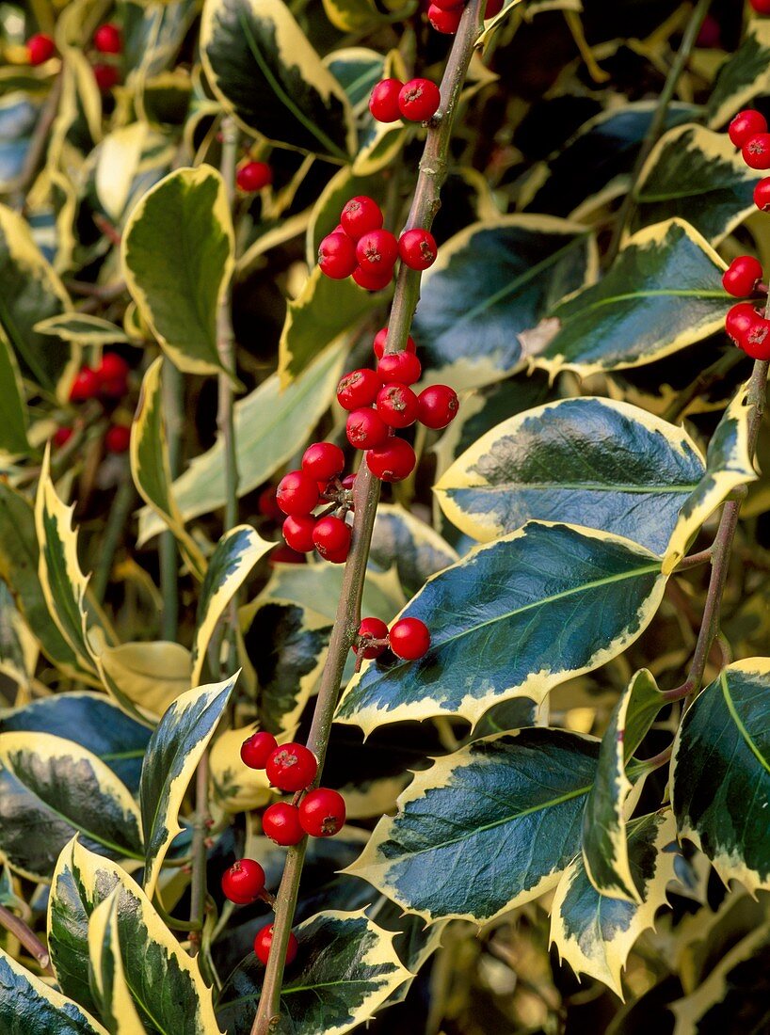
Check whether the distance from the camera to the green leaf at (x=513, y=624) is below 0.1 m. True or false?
False.
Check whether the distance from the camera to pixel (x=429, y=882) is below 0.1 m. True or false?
False.
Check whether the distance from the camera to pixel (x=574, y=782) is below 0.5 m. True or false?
True.
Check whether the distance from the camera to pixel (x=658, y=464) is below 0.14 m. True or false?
False.
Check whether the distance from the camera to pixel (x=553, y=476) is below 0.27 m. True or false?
False.
